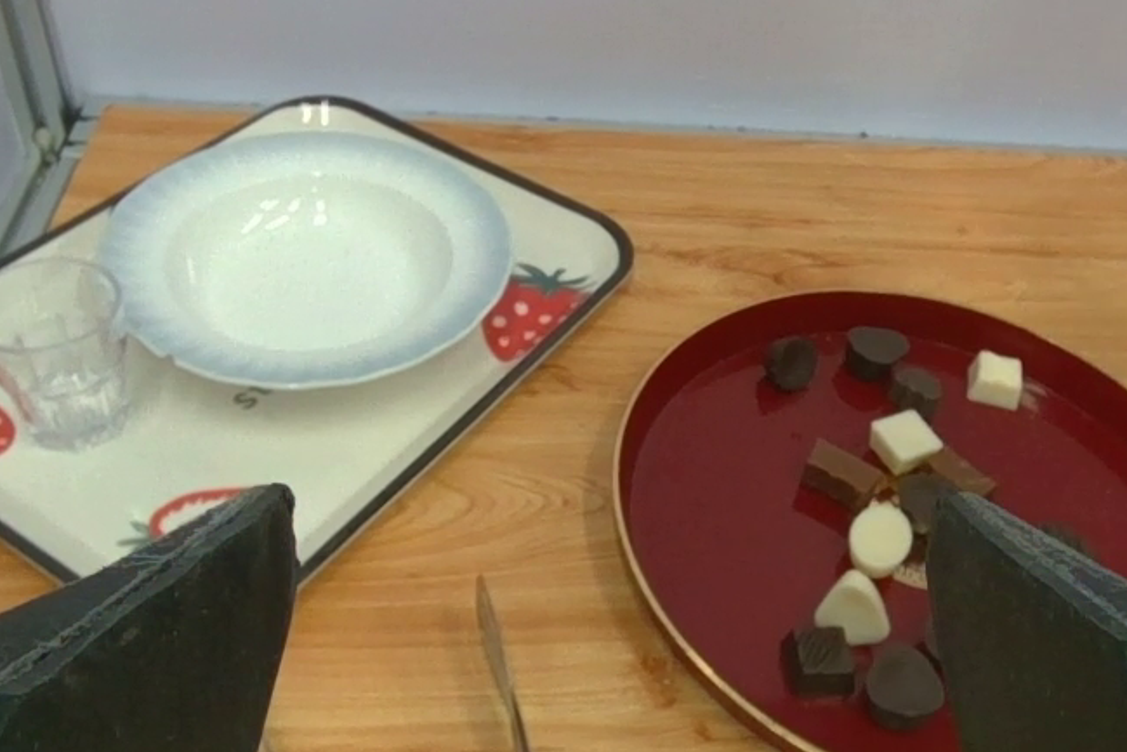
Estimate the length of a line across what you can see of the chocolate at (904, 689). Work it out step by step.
Real size ≈ 3.5 cm
Edges: (904, 645), (904, 730)
Size in the image = 730 - 645 = 85 px
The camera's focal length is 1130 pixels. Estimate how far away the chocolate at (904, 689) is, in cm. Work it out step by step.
Depth = focal length · real size / size in the image = 1130 · 3.5 / 85 = 46.5 cm
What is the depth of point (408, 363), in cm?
53.4
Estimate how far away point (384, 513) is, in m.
0.523
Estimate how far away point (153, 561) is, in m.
0.112
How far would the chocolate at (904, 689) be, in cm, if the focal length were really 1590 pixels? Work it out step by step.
Depth = focal length · real size / size in the image = 1590 · 3.5 / 85 = 65.5 cm
